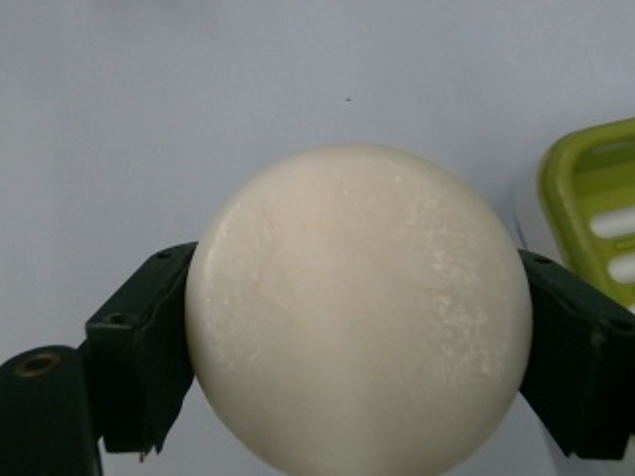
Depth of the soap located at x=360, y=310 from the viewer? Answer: approximately 2.4 inches
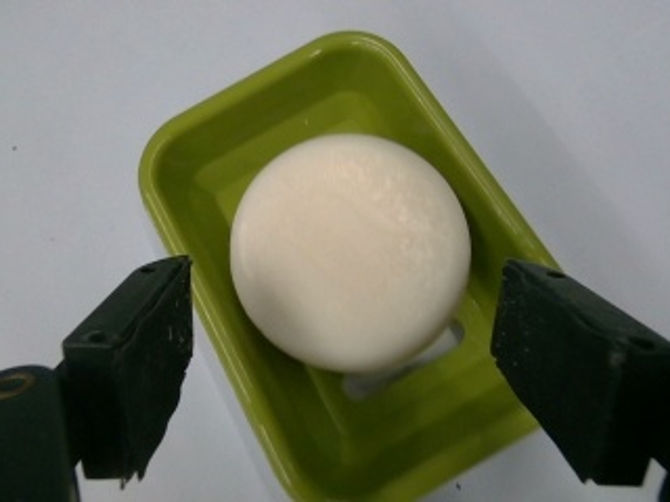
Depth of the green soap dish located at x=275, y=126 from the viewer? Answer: approximately 6.2 inches
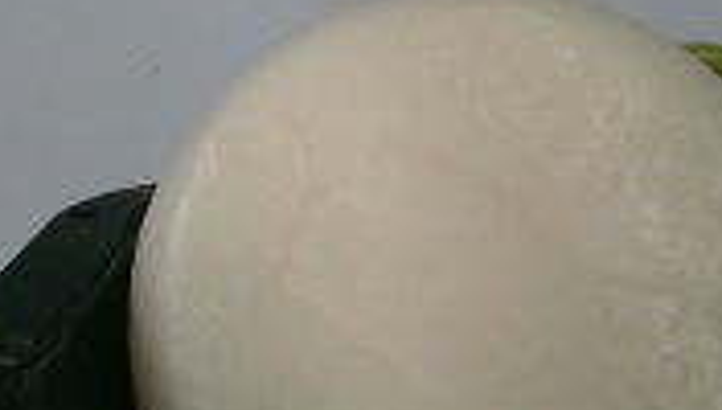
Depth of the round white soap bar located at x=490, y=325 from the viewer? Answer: approximately 2.8 inches
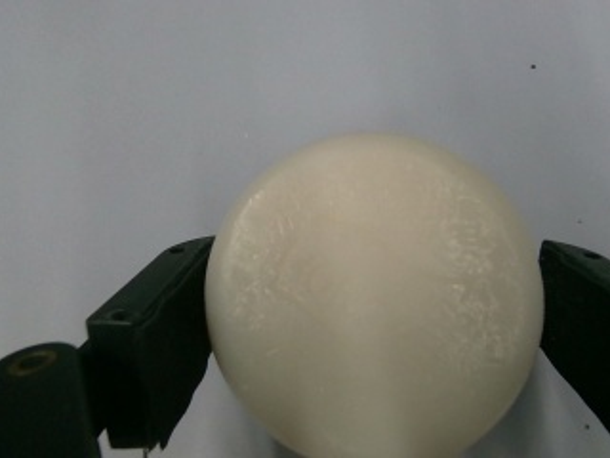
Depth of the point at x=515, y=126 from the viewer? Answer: approximately 4.4 inches
